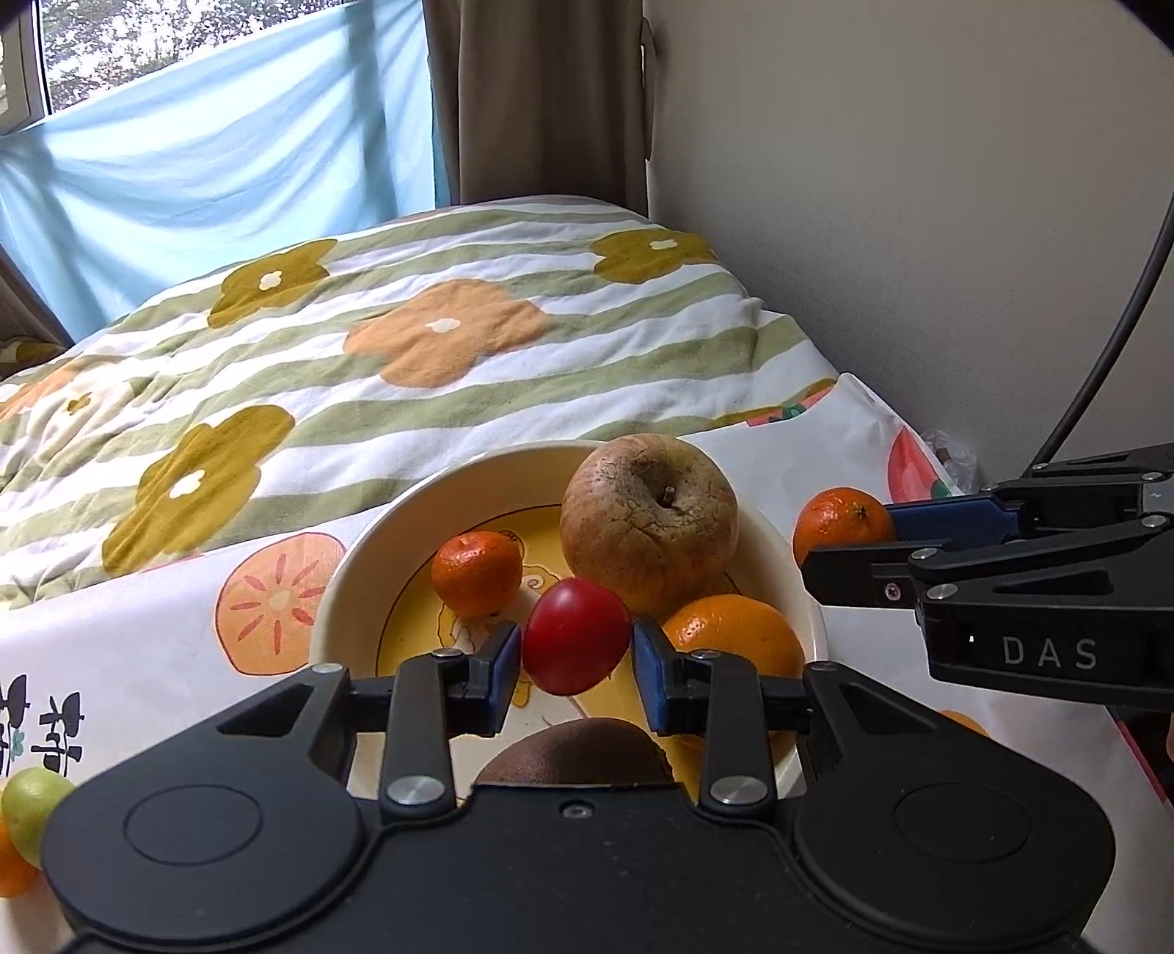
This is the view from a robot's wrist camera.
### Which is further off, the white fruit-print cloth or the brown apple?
Seen from the camera, of the white fruit-print cloth and the brown apple the further one is the white fruit-print cloth.

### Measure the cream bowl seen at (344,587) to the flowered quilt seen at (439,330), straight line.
The estimated distance from the flowered quilt to the cream bowl is 59.2 centimeters.

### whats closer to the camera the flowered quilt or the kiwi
Checking the flowered quilt against the kiwi, the one with less depth is the kiwi.

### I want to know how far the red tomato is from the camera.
Looking through the camera, the red tomato is about 13.8 centimeters away.

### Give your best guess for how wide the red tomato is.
The real width of the red tomato is roughly 2.7 centimeters.

